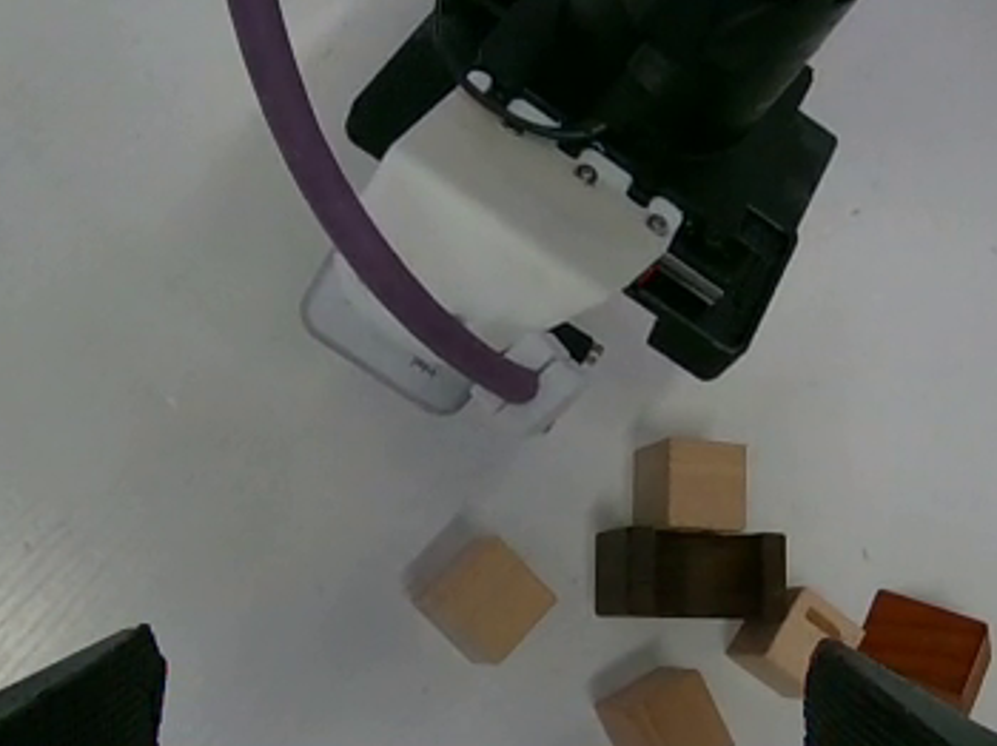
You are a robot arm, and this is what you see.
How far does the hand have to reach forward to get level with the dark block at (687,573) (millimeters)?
approximately 153 mm
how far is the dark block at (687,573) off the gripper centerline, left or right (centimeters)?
right by 6.2 cm
